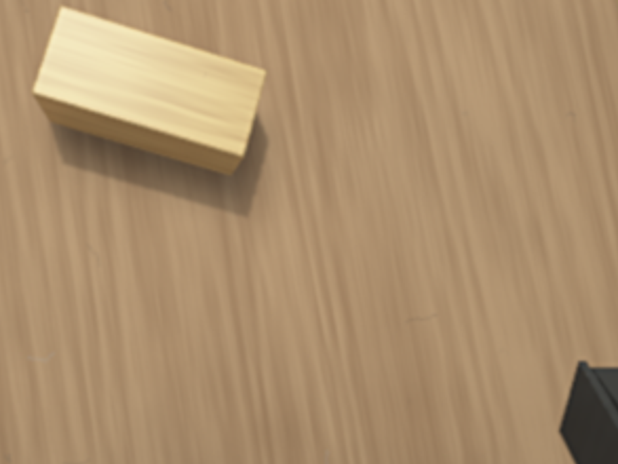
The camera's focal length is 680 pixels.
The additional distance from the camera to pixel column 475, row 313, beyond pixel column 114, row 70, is 0.046 m.
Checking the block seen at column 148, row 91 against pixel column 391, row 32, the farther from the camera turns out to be pixel column 391, row 32.
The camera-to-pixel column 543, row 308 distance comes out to 0.208 m.
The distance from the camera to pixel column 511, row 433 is 0.202 m.
